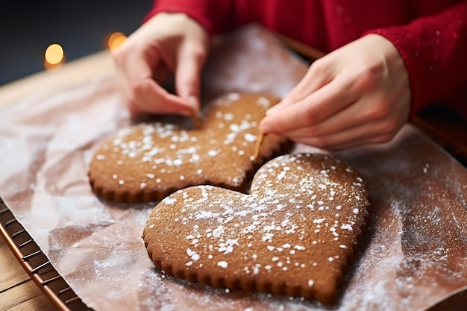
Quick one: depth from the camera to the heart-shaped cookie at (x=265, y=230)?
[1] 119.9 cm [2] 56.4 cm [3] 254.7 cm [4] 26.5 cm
[2]
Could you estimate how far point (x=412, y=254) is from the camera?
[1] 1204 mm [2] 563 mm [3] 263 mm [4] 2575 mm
[2]
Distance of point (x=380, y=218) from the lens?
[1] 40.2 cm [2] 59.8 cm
[2]
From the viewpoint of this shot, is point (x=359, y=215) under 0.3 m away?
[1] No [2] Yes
[1]
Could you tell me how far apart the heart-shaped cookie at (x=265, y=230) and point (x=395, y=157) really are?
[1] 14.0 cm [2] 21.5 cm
[1]
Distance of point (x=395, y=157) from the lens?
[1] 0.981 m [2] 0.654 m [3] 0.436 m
[2]
